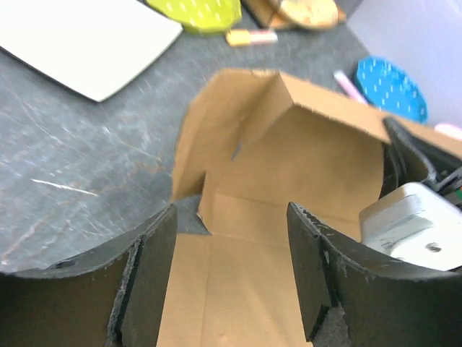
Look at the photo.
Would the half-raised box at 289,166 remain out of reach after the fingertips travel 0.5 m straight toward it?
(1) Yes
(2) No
(2) No
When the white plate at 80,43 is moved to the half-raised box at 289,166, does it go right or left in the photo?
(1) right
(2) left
(1) right
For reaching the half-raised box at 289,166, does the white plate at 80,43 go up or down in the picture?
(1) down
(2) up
(1) down
